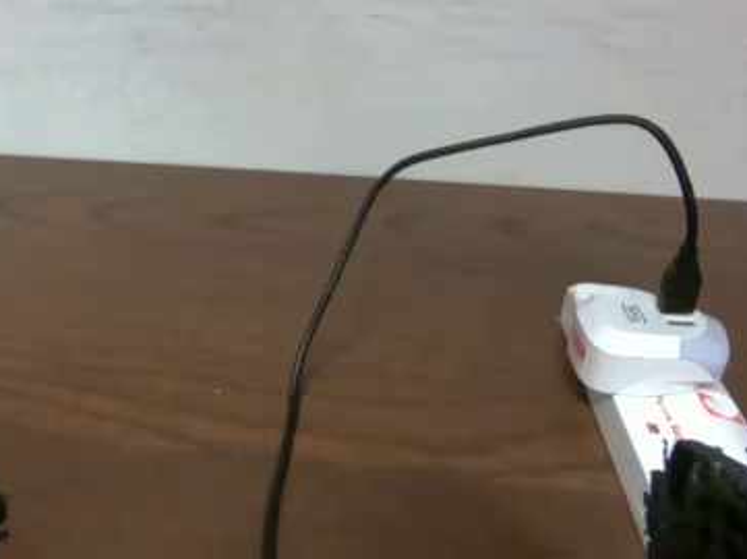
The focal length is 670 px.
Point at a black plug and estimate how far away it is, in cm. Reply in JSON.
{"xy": [681, 278], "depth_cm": 32.7}
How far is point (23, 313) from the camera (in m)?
0.426
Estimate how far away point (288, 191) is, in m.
0.583
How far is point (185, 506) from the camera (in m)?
0.299
